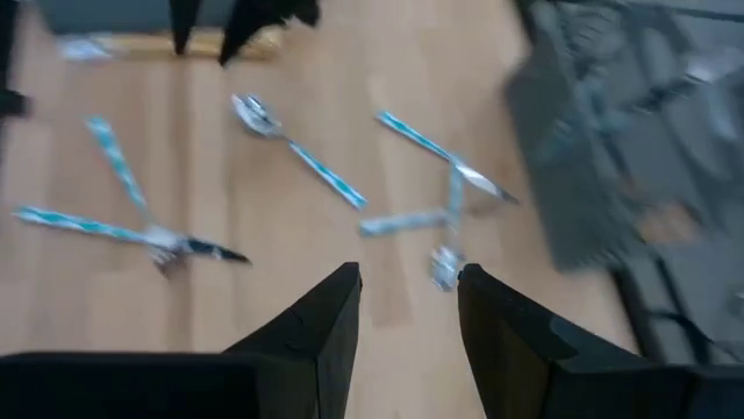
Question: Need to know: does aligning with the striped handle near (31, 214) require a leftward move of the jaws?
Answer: Yes

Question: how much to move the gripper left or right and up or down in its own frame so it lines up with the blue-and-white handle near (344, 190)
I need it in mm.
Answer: Left 47 mm and down 82 mm

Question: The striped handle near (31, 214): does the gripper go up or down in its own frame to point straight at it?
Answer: Down

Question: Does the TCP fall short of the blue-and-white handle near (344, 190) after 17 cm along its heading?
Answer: Yes

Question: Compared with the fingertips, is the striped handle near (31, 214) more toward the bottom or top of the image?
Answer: Top

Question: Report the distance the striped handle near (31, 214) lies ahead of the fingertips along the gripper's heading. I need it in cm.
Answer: 25.5 cm

